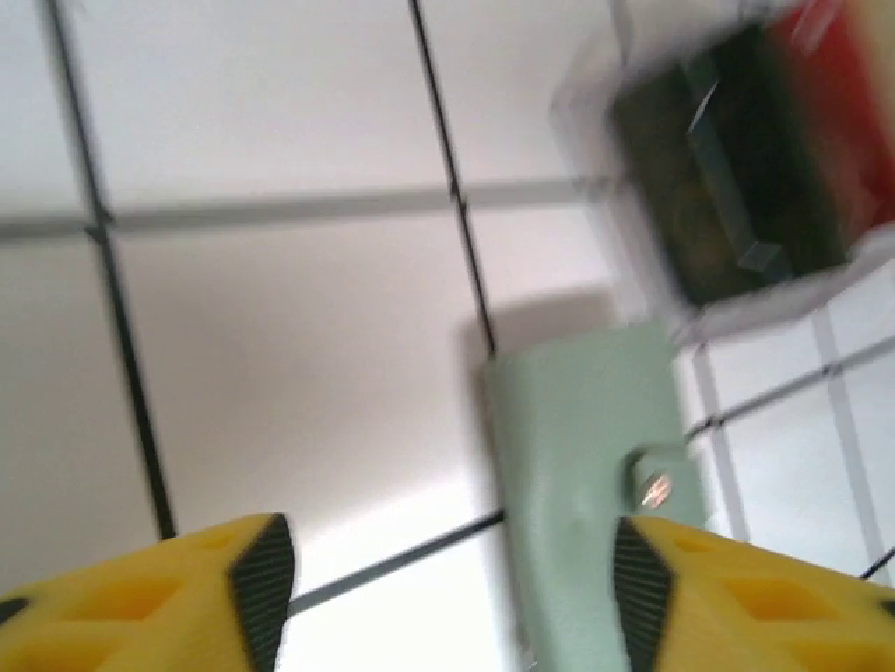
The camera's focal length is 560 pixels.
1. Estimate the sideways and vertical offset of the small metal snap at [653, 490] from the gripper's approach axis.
6.6cm to the right; 5.1cm down
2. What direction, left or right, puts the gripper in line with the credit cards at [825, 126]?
right
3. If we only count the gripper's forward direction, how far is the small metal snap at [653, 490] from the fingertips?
6.9cm
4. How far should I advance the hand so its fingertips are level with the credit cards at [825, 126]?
13.1cm
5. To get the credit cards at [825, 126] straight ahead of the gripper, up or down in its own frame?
up
